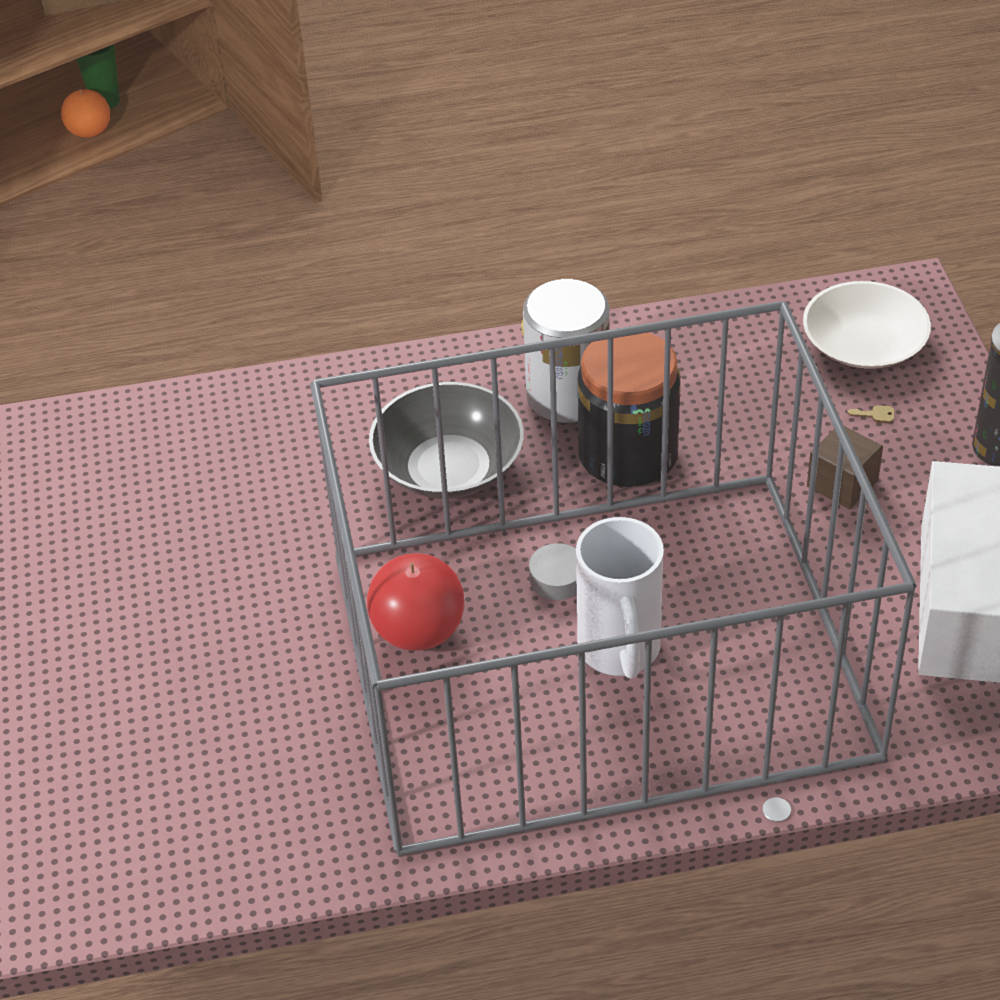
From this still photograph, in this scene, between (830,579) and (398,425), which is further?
(398,425)

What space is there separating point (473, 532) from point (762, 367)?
326 millimetres

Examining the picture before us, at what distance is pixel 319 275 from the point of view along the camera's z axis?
3.076 metres

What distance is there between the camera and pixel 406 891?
1.480m

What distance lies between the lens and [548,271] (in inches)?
120.55

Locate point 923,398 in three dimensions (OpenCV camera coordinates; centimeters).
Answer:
(37.5, -9.0, 180.6)

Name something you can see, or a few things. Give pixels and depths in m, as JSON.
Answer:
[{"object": "coin", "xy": [776, 809], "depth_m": 1.513}, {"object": "mug", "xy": [619, 598], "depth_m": 1.539}]

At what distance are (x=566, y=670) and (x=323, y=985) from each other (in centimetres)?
79.6

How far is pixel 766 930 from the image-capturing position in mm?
2279

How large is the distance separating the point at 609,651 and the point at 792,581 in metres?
0.181

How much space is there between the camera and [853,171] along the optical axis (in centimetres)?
319.7

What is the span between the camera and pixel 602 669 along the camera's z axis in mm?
1607

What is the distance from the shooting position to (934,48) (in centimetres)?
341.3

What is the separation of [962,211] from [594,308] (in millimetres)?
1542

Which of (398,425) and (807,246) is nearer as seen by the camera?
(398,425)

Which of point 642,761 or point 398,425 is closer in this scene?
point 642,761

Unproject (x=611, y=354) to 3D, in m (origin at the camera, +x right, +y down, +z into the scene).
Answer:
(0.087, -0.114, 1.594)

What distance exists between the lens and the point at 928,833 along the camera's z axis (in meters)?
2.358
